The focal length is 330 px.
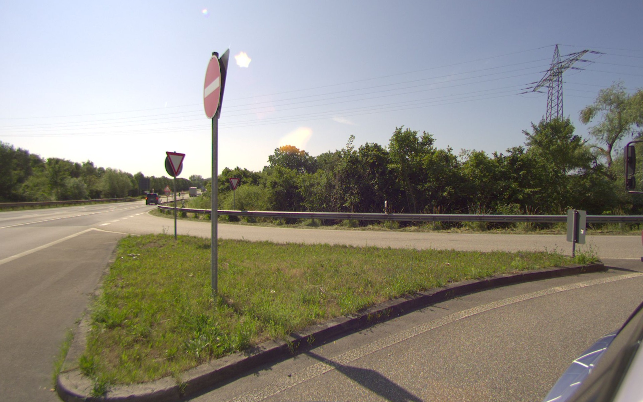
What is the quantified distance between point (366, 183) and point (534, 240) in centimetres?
1239

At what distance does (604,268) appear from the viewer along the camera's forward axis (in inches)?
276

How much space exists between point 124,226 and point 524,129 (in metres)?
29.2

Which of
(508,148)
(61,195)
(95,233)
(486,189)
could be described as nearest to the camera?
(95,233)

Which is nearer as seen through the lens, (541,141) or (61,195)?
(541,141)

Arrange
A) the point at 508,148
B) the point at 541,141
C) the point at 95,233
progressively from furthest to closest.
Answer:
1. the point at 541,141
2. the point at 508,148
3. the point at 95,233

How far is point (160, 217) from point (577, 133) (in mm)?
31679

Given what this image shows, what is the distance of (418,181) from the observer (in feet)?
80.2

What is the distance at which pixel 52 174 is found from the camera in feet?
168

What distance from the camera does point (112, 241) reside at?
1102 cm

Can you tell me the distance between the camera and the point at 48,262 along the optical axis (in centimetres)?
744

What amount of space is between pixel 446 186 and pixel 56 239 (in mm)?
21173

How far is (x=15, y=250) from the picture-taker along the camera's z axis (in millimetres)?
9057

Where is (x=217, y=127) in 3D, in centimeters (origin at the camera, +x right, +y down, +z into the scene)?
(-127, -86, 423)

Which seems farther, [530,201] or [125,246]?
[530,201]

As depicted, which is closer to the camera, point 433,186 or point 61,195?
point 433,186

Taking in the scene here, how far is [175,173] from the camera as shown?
1062 centimetres

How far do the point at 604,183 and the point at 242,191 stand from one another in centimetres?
3205

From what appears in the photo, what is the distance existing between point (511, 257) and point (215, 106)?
7.01 metres

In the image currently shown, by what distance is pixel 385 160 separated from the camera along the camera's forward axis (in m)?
23.0

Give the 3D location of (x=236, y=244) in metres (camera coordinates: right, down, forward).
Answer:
(-2.31, 1.30, 9.51)

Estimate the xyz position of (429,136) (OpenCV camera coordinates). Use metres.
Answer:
(7.14, -3.69, 21.16)

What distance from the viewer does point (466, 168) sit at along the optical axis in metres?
25.1
